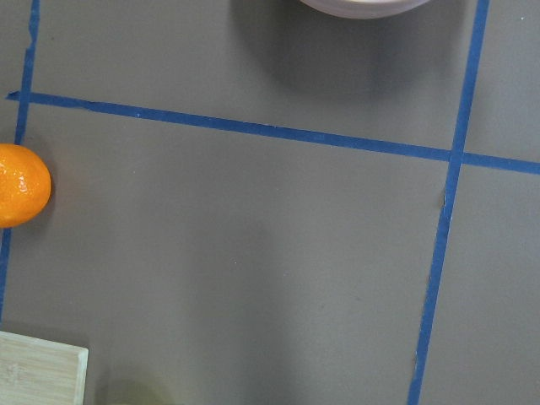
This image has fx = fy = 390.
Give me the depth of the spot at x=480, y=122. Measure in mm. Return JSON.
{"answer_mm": 341}
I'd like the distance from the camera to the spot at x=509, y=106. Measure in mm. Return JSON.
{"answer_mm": 339}
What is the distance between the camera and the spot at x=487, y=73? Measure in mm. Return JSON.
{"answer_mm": 339}
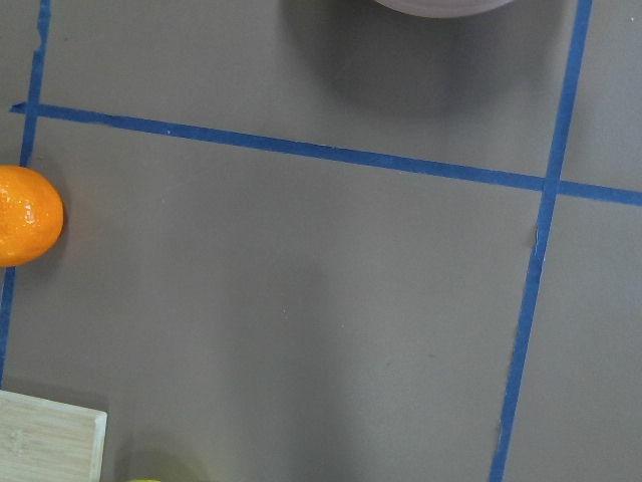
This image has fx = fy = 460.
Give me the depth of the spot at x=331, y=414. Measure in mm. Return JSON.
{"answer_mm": 361}
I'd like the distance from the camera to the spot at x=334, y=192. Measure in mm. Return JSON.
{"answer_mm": 352}
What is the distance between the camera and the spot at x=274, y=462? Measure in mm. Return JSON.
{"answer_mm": 366}
